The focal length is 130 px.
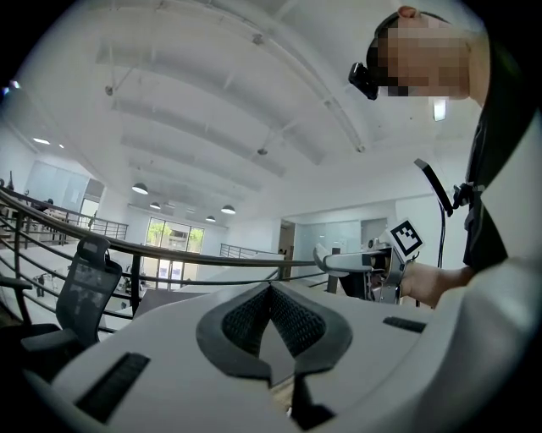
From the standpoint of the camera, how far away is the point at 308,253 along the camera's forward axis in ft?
17.913

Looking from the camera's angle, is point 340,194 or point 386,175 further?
point 340,194

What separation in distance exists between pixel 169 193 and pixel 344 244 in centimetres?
875.7

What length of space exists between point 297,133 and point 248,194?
408.7cm

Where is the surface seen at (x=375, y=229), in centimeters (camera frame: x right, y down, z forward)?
(364.6, 38.7, 371.7)

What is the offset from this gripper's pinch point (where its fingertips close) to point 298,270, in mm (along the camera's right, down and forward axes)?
(1266, 2323, 5443)

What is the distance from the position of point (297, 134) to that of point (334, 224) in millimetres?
3707

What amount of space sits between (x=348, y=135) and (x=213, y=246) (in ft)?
25.899

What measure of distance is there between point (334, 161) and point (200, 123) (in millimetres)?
3755

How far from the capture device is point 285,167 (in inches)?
165.12

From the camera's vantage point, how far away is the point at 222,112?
236.3 cm

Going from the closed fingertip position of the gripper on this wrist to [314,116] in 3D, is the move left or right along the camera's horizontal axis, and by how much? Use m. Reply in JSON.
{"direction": "right", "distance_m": 0.910}

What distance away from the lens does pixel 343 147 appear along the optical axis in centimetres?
282.2

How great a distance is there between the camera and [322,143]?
2.884 meters

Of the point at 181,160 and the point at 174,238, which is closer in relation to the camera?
the point at 181,160

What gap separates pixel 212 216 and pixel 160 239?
3.456m

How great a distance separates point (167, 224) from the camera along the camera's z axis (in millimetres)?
6138

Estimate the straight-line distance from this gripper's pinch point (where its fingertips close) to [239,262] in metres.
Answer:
1.155

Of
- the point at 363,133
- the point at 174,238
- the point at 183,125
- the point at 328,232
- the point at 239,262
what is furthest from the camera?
the point at 174,238

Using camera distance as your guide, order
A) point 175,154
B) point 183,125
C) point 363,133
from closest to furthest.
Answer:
1. point 363,133
2. point 183,125
3. point 175,154

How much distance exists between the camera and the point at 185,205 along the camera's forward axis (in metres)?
6.386

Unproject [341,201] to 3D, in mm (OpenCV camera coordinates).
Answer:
(1697, -403, 2817)

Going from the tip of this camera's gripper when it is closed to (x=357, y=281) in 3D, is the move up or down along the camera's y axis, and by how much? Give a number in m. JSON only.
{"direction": "down", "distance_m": 0.081}

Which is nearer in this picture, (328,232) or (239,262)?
(239,262)

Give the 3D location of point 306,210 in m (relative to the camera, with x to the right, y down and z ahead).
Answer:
(1.018, -0.240, 3.591)

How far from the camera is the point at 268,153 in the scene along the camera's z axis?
3627 millimetres

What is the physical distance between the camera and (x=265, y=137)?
305.8 cm
